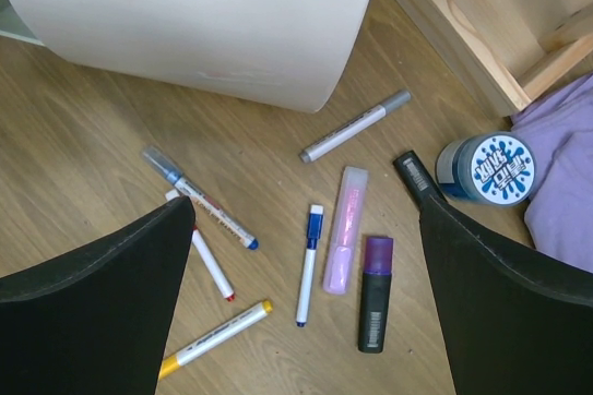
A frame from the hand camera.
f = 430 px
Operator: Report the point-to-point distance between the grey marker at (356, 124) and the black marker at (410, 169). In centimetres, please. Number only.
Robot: 6.7
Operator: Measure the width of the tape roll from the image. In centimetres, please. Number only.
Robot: 5.7
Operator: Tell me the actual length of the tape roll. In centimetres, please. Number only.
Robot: 8.6
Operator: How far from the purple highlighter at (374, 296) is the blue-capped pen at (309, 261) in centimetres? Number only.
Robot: 6.8
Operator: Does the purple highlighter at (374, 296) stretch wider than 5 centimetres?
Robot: No.
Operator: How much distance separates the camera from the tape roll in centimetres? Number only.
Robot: 36.1
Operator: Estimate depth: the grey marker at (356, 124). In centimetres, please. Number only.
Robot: 40.8
